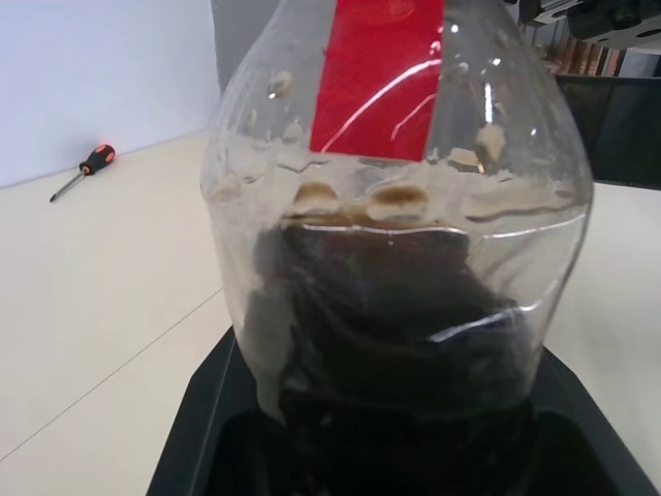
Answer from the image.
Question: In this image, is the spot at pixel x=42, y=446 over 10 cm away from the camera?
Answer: Yes

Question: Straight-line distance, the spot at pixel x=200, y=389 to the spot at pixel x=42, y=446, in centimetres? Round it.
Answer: 20 cm

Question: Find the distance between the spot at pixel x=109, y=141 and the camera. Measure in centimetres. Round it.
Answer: 60 cm

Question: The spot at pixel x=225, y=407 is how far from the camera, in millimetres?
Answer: 64 mm

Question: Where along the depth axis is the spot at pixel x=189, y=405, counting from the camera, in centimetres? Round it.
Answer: 6 cm

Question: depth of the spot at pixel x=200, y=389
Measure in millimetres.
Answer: 66 mm

